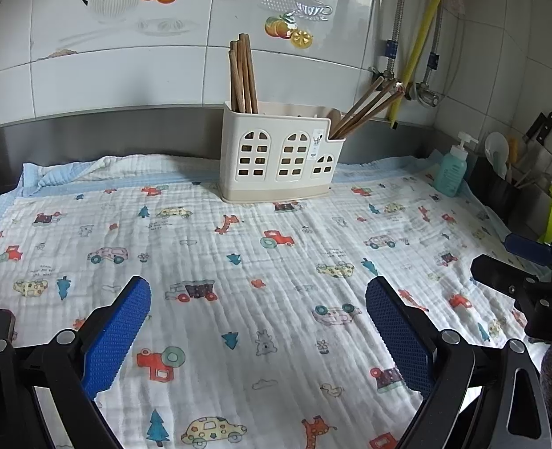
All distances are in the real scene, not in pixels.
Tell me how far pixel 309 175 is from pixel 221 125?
182 mm

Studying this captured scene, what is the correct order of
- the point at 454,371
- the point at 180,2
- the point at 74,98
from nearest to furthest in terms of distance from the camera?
the point at 454,371, the point at 180,2, the point at 74,98

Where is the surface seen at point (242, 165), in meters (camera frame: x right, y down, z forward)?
(-0.048, -0.083, 0.382)

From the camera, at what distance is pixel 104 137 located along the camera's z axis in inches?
15.31

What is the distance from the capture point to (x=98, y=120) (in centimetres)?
36.8

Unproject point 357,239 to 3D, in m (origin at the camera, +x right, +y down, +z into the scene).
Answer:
(0.121, 0.024, 0.392)

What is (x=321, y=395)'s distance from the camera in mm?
206

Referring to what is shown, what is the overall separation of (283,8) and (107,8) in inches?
12.11

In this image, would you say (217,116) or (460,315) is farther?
(217,116)

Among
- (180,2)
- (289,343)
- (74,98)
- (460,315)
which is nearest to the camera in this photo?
(289,343)

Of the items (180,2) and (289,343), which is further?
(180,2)

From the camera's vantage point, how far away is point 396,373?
0.743 feet

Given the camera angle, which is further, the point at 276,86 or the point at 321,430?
the point at 276,86

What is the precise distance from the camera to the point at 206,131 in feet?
1.50

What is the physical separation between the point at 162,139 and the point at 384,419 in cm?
50.5

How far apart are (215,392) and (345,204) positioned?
0.36m

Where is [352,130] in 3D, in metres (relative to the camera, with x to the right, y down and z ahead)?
(0.121, -0.144, 0.400)

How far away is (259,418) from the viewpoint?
0.18 meters

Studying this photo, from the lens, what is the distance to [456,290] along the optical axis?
0.33m

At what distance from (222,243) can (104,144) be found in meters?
0.29

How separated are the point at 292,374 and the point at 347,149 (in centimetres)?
50.3

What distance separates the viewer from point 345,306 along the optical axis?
0.29m

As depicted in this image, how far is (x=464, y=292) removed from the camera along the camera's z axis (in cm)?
32.5
